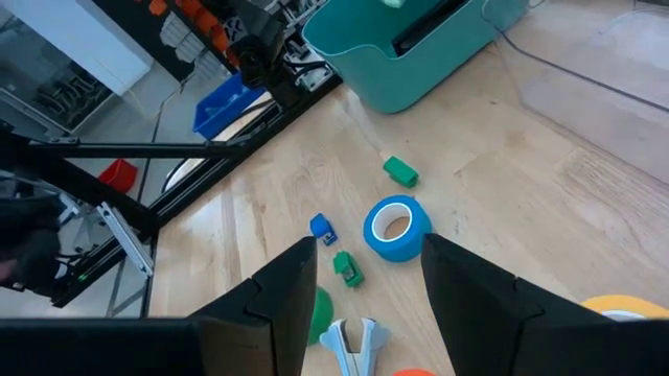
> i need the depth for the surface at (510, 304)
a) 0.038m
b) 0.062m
b
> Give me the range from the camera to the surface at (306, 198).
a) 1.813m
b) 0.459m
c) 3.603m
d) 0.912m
b
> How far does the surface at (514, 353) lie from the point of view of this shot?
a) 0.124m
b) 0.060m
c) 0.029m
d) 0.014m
b
